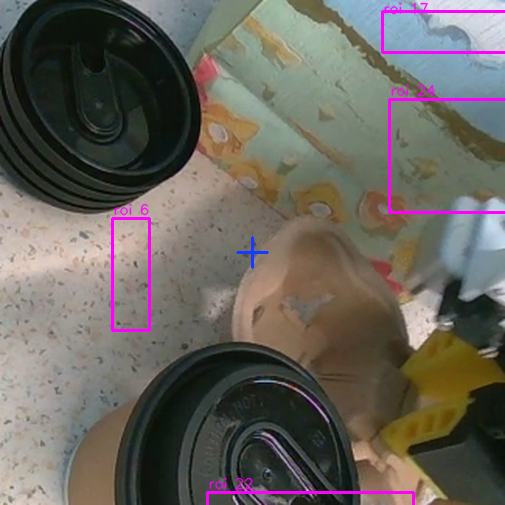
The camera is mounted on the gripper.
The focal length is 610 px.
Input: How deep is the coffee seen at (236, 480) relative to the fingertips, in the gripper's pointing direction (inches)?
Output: 2.6in
